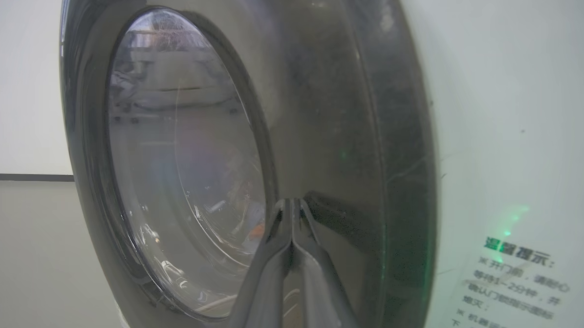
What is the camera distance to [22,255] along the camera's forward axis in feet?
2.328

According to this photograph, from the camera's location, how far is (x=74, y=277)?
25.94 inches

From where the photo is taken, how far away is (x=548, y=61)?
0.060 meters

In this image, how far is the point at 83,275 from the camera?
67.5 cm

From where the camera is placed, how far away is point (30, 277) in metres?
0.636

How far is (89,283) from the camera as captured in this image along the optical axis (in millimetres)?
647

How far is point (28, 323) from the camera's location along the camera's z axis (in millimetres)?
506
